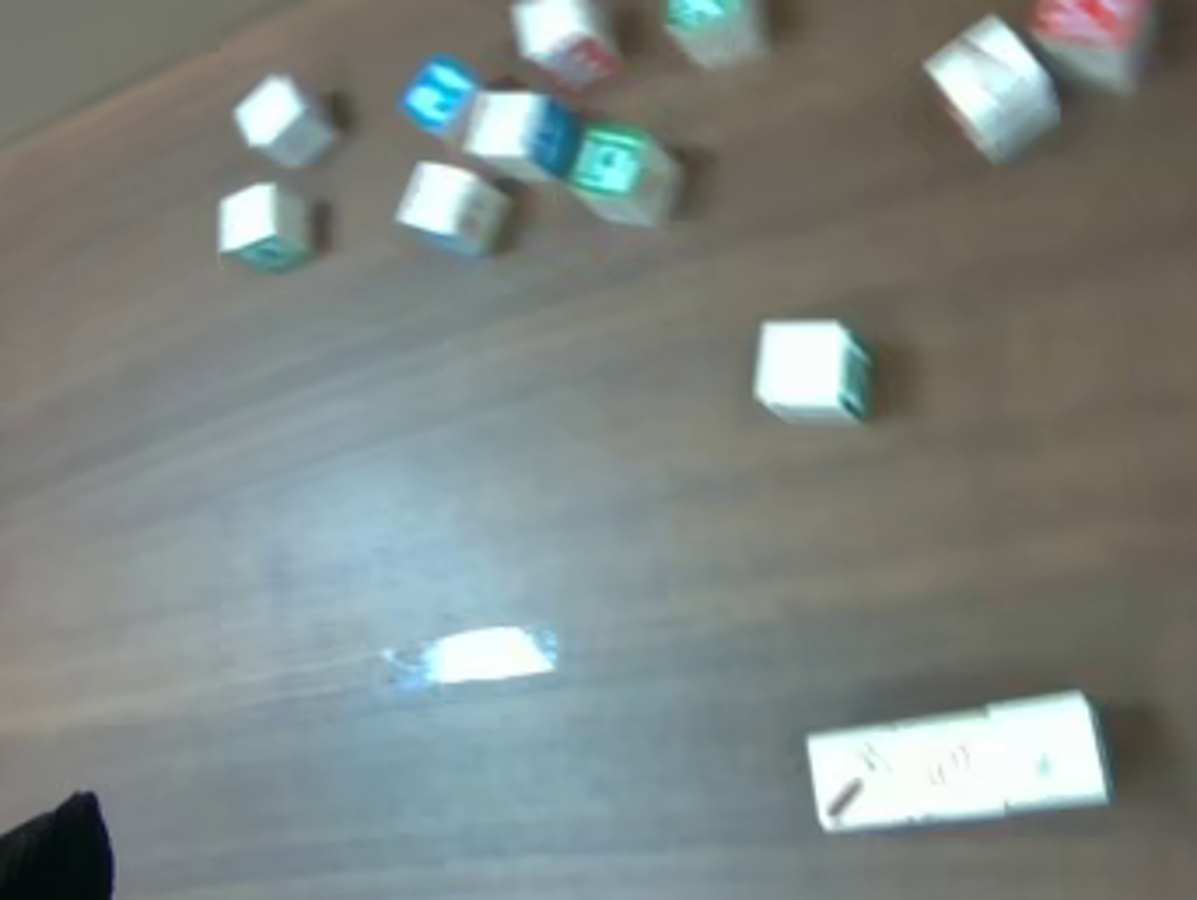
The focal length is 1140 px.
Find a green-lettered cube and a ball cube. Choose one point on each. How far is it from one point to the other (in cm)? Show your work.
Green-lettered cube: pixel (624, 176), depth ~ 46.6 cm
Ball cube: pixel (453, 208), depth ~ 50.5 cm
Gap across the image ~ 7.7 cm
Depth gap = 50.5 - 46.6 = 3.9 cm
Total distance = sqrt(gap across the image**2 + depth gap**2) = sqrt(7.7**2 + 3.9**2) = 8.6 cm
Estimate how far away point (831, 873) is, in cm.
39.5
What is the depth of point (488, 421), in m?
0.505
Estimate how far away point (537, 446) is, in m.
0.491
